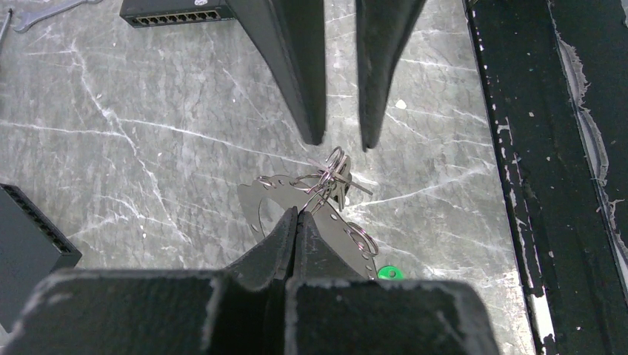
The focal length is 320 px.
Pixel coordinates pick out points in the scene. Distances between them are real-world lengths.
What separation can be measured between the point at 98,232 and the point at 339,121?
0.306 m

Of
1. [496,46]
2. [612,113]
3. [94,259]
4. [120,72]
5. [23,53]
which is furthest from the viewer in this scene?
[23,53]

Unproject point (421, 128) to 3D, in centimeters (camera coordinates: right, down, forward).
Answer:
(10.2, -4.8, 29.9)

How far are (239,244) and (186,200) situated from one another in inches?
3.21

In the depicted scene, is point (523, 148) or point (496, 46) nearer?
point (523, 148)

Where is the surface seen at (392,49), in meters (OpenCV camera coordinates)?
(0.021, -0.034, 0.083)

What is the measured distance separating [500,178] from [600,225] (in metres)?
0.077

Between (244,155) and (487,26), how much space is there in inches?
10.69

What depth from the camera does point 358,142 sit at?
0.312 metres

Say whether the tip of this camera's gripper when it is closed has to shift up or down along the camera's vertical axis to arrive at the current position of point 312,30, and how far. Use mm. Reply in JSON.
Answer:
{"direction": "up", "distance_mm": 66}

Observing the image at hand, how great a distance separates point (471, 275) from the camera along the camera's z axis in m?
0.261

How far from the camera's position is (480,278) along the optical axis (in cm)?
25.9

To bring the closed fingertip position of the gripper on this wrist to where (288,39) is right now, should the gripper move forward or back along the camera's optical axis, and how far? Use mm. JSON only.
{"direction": "back", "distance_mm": 63}

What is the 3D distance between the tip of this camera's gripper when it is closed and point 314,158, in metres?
0.175

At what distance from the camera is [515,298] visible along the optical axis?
9.85 inches

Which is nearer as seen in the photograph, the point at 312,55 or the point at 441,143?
the point at 312,55

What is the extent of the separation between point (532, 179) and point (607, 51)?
0.414 ft

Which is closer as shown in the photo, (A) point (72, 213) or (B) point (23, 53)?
(A) point (72, 213)

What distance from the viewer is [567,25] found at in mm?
280

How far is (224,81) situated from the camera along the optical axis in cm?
37.0

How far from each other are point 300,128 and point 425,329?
0.089 metres

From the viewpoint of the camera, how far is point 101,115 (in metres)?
0.410

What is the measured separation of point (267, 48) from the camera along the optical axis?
0.290 feet

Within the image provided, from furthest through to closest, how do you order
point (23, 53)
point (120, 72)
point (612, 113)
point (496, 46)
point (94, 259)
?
point (23, 53)
point (120, 72)
point (94, 259)
point (496, 46)
point (612, 113)

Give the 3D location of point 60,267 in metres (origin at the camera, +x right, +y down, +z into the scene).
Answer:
(-0.281, 0.098, 0.351)

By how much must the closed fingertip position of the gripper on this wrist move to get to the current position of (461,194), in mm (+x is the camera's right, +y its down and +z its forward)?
(135, -4, 128)

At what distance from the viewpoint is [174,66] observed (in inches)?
15.57
